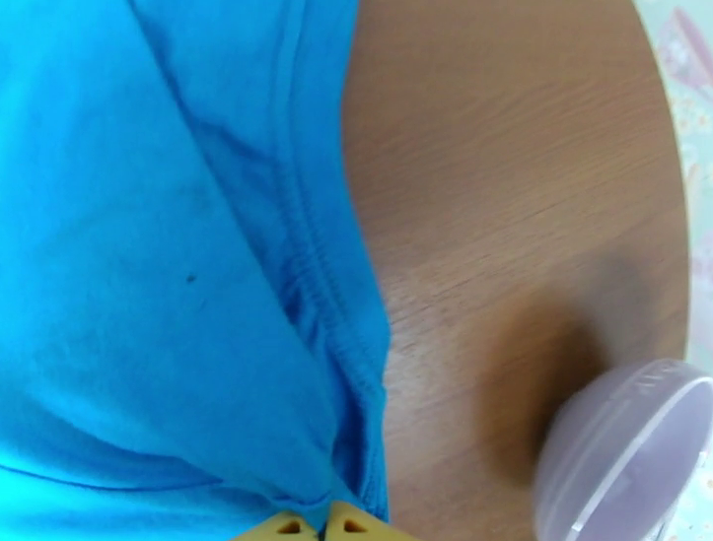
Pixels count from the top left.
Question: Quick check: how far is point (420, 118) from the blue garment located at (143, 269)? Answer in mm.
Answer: 100 mm.

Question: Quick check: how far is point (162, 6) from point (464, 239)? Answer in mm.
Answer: 131 mm.

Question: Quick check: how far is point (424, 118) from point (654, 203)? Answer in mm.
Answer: 137 mm.

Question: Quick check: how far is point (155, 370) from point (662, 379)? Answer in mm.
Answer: 185 mm.

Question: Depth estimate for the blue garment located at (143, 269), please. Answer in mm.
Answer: 109 mm.

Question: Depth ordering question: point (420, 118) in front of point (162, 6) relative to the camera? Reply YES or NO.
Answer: NO.

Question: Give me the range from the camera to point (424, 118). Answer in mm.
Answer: 133 mm.

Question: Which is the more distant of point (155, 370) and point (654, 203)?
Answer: Point (654, 203).

